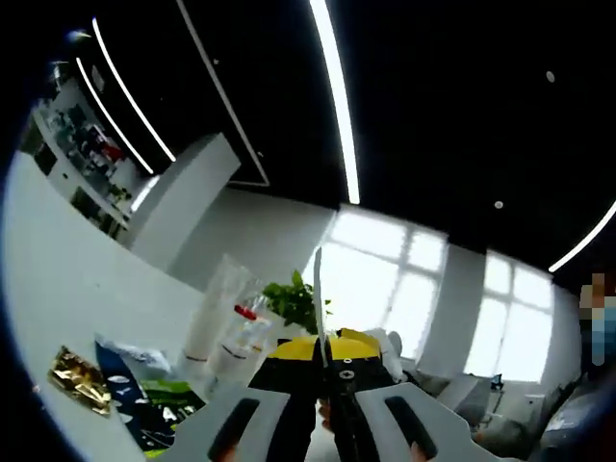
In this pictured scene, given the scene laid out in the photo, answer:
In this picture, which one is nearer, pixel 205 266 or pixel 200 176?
pixel 200 176

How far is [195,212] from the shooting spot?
8.315ft

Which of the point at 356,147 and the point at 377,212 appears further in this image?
the point at 377,212

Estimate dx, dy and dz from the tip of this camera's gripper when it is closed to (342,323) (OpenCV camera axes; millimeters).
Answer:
(282, 890, 2104)

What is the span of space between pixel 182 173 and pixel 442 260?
11.922 ft

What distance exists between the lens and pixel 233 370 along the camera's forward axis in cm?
19.4

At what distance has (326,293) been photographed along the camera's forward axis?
2.431 meters

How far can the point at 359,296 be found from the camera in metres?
2.359

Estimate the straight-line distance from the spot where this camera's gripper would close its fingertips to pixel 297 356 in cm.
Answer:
4.1

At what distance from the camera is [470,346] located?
166.7 cm

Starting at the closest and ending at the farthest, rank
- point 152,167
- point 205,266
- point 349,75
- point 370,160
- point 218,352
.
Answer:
point 218,352 < point 349,75 < point 370,160 < point 205,266 < point 152,167

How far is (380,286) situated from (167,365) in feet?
7.975

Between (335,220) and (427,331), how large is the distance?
76.73 inches

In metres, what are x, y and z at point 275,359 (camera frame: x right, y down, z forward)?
(-0.019, 0.053, 0.081)

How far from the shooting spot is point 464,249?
230.8 centimetres

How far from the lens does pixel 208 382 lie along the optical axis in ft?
0.597

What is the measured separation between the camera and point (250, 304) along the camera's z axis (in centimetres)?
32.1

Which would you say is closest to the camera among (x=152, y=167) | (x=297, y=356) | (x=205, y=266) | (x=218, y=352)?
(x=297, y=356)

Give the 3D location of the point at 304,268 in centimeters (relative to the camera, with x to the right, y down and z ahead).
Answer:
(-17.3, 32.6, 261.9)

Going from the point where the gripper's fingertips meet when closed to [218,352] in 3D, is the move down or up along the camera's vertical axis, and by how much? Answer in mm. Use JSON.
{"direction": "down", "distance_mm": 84}

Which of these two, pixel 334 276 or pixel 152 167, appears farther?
pixel 152 167

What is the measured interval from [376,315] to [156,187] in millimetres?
3414

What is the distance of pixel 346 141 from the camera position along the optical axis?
1.840m

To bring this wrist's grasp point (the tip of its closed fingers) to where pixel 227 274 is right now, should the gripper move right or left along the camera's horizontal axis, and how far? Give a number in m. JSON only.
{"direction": "left", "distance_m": 0.120}

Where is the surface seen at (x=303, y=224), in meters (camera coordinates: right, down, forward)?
(-0.208, -0.261, 2.948)

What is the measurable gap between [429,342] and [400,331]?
38.4 centimetres

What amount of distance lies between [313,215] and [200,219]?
6.933 ft
